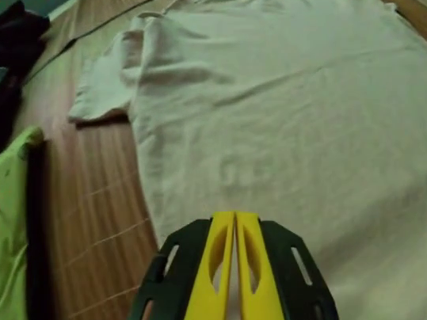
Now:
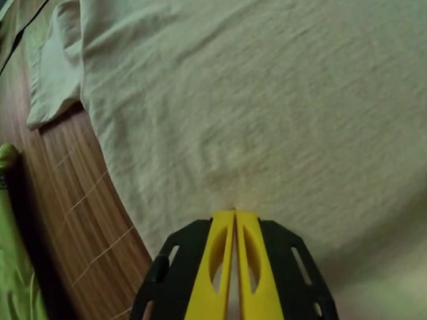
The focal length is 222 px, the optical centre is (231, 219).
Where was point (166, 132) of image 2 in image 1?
[197, 152]
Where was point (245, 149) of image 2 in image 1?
[255, 173]
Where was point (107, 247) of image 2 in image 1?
[116, 233]
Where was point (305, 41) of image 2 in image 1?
[306, 110]
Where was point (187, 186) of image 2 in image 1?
[205, 193]
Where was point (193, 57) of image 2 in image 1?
[228, 106]
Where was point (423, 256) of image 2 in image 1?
[385, 267]
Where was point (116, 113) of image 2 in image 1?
[157, 130]
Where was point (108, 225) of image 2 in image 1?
[123, 214]
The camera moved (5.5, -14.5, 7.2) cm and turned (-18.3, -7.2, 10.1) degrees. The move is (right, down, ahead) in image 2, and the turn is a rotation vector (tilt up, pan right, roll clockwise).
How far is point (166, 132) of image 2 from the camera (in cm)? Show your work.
Match in image 1: (197, 152)
Lens distortion: too large to triangulate
Estimated depth ≈ 37.2 cm
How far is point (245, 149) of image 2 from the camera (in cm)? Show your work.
Match in image 1: (255, 173)
Lens distortion: small
With the camera's turn undone = (255, 173) rotated by (18.3, 7.2, -10.1) degrees = (272, 82)
Parallax in y = 82 - 149 = -67 px
Pixels from centre = 82 - 219 = -137 px
Depth = (focal length × move down - pixels from centre × move ahead) / parallax = (222 × (-14.5) - (-137) × 7.2) / (-67) = (-3219 - (-986.4)) / (-67) = -2232.6 / (-67) = 33.3 cm
